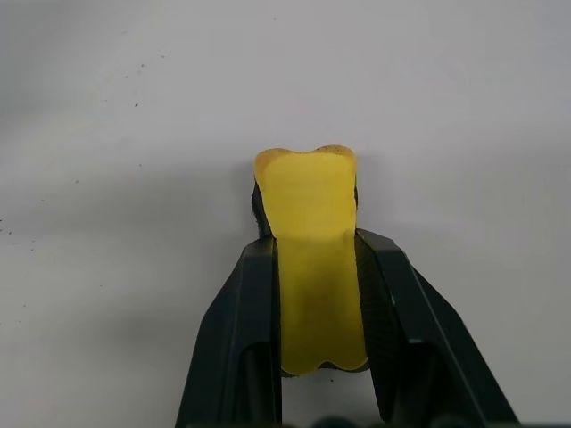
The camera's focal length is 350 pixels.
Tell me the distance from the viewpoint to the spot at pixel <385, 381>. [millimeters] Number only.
70
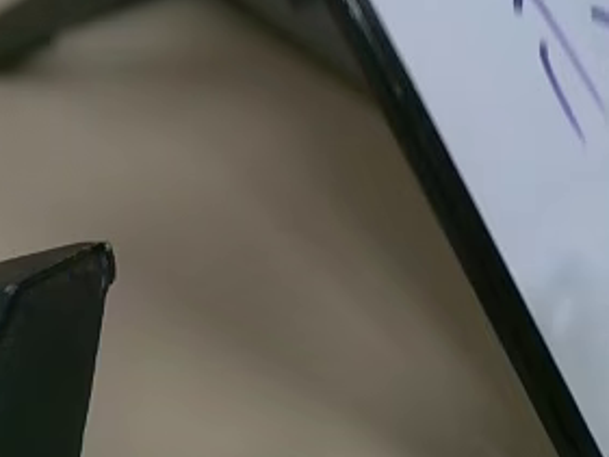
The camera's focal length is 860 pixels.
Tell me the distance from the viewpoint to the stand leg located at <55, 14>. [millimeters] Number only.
169
